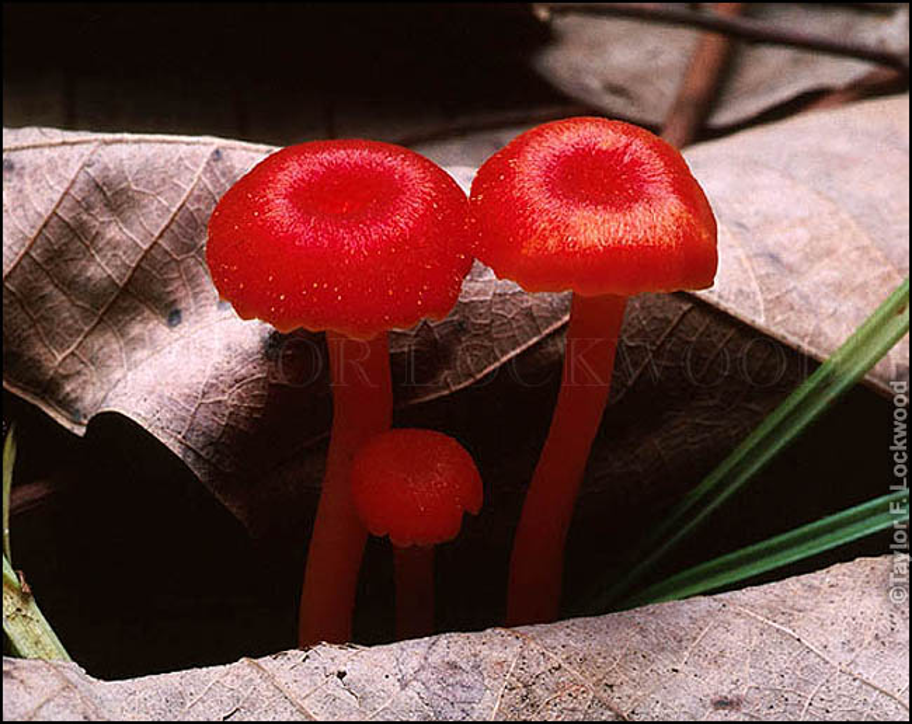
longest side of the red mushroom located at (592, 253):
1.4 in
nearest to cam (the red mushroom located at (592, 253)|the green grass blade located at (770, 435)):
the red mushroom
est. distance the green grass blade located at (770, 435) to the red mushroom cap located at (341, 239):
1.7 in
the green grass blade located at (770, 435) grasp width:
0.1 in
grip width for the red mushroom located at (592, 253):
0.7 in
